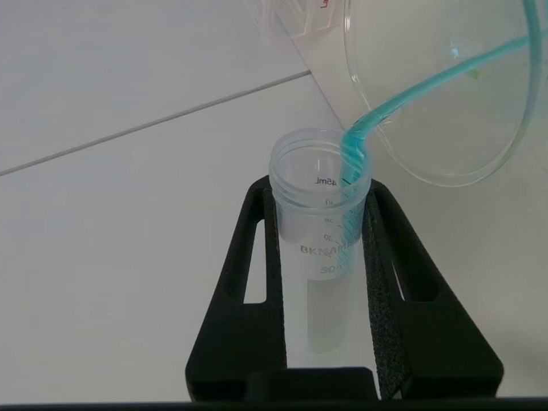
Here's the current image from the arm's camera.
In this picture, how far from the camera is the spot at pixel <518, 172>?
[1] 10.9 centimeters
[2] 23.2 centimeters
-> 2
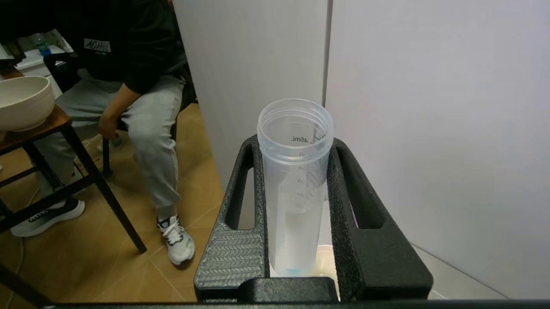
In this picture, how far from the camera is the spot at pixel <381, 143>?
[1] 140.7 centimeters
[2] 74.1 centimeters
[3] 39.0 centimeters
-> 3
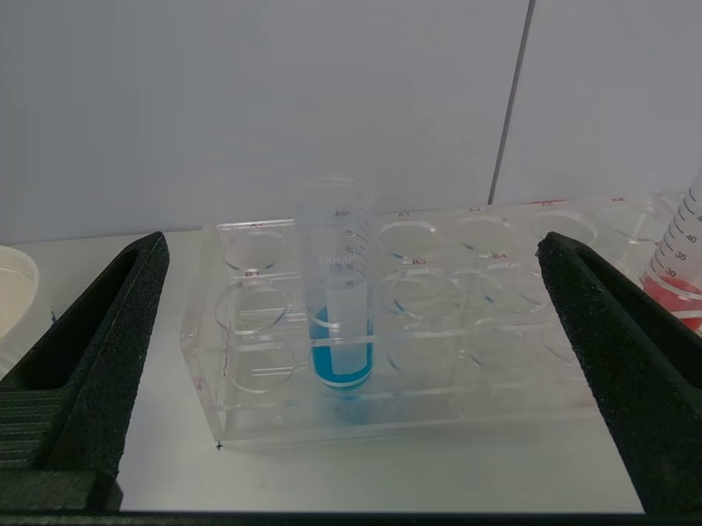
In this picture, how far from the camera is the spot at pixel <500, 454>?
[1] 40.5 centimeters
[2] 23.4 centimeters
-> 2
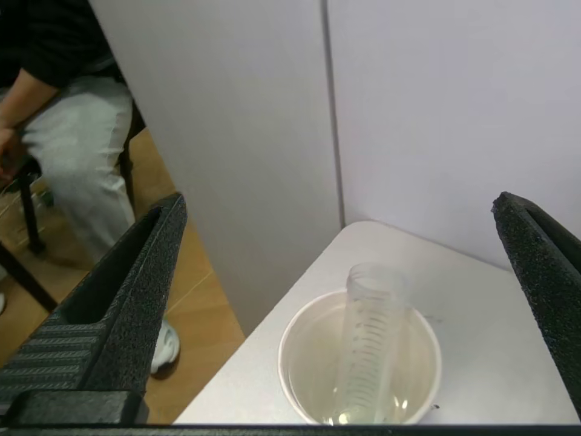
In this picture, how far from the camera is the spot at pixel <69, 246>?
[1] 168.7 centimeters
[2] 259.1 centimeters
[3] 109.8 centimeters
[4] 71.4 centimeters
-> 1
